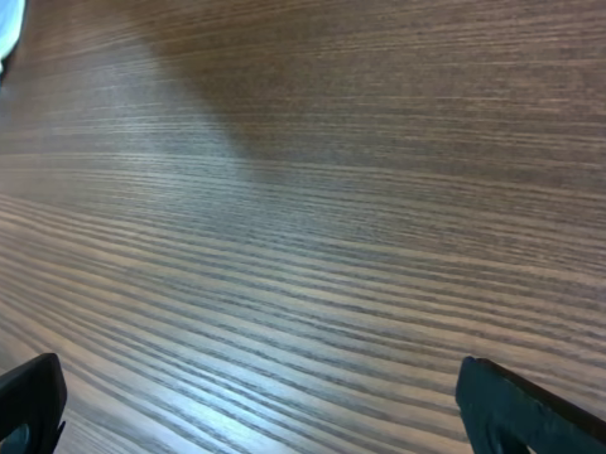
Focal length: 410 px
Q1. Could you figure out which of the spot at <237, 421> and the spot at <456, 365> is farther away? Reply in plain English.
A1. The spot at <237, 421> is the farther one.

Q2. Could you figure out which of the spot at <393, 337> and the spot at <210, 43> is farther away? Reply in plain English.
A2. The spot at <210, 43> is the farther one.

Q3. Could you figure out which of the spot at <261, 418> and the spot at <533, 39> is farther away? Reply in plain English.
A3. The spot at <261, 418> is the farther one.

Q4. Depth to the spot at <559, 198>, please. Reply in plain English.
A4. Depth: 15.8cm.

